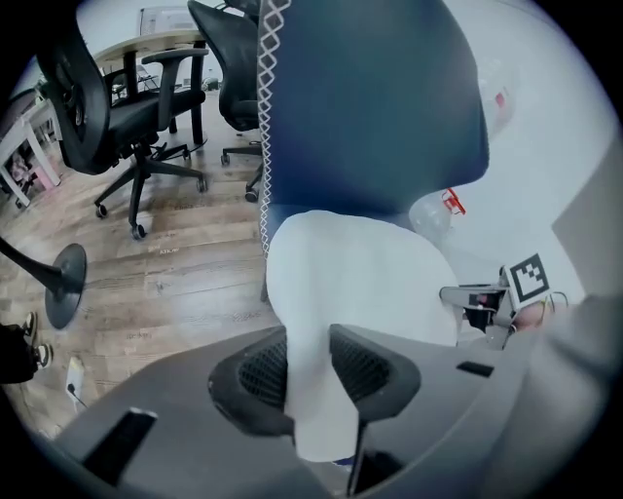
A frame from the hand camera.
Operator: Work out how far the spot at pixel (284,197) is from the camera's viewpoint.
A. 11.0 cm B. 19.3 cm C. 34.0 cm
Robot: B
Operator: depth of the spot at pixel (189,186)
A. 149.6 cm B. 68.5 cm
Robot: B
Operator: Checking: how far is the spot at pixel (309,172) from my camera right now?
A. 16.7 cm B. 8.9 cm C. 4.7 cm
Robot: A
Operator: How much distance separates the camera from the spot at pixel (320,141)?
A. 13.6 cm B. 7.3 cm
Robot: A
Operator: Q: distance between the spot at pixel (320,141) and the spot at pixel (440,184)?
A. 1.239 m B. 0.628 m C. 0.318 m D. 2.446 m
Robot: C
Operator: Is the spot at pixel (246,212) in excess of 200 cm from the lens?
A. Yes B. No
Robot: B
